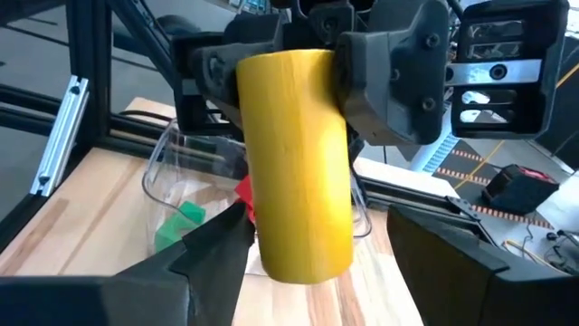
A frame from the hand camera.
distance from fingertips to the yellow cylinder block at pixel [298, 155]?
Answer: Around 3.8 centimeters, I'd say.
